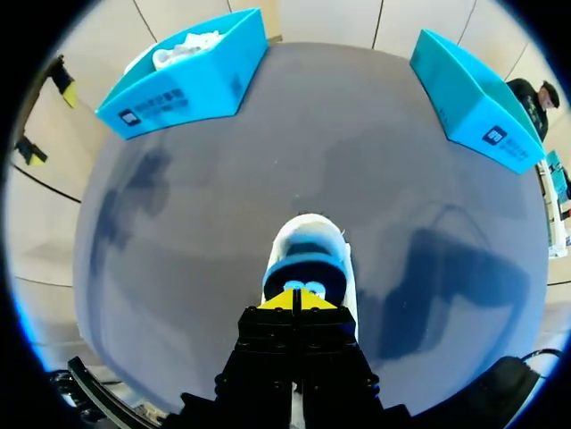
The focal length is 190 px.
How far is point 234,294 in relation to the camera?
0.219 metres

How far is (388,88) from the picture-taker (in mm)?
291

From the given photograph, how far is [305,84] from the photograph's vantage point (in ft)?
0.981

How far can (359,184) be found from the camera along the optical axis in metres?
0.244

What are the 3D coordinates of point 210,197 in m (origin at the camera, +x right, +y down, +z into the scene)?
(-0.128, -0.032, 0.252)

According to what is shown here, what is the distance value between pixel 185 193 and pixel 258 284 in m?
0.181

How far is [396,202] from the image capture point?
236mm

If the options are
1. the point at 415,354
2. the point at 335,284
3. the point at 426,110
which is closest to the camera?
the point at 335,284

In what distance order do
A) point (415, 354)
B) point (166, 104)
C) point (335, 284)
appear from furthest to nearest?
point (166, 104) > point (415, 354) > point (335, 284)

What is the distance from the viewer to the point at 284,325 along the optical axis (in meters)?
0.073

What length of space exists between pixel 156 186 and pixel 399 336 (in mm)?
456

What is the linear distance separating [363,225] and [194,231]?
0.764 feet

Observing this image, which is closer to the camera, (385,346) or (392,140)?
(385,346)

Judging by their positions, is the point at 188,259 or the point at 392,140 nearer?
the point at 188,259

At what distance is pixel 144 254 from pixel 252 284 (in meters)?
0.206

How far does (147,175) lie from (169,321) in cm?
27.0

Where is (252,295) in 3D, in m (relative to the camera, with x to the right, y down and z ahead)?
(-0.056, 0.095, 0.218)

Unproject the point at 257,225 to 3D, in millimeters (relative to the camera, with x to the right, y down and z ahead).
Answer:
(-52, 7, 239)

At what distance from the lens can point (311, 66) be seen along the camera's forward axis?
0.316m

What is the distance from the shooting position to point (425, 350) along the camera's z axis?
0.181 m

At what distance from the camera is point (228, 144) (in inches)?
10.73

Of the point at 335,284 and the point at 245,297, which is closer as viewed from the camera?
the point at 335,284

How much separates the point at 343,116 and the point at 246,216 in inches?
8.82
